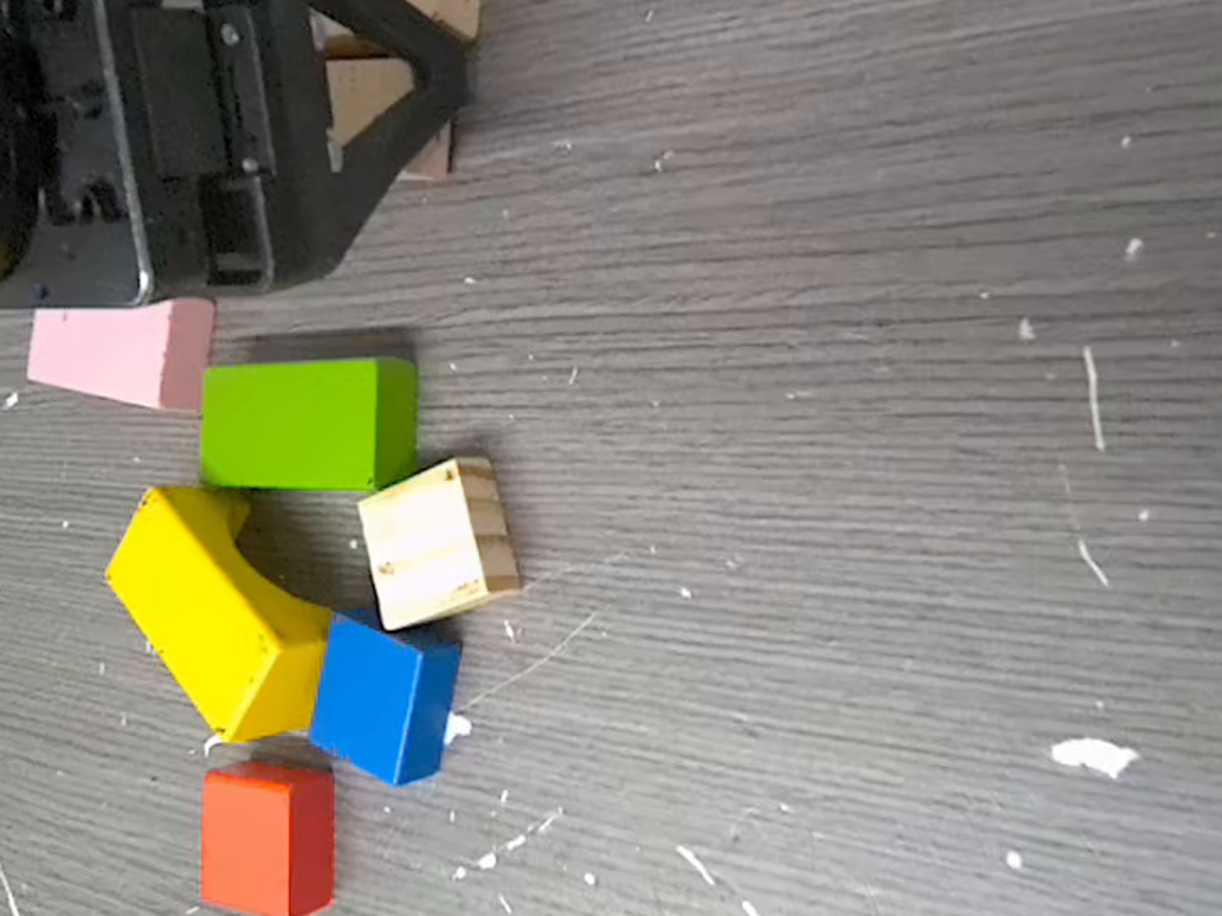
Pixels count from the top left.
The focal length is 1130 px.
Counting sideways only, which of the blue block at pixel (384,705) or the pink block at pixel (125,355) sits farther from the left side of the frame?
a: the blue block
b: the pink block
a
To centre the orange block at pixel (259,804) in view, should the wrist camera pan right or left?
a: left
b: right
a
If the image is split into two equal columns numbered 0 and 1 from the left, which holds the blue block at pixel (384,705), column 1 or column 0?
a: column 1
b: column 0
b
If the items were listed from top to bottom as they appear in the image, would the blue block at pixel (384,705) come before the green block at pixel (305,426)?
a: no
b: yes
a
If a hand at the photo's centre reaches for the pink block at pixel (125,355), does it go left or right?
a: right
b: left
b
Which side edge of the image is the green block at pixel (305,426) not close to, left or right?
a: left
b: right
b
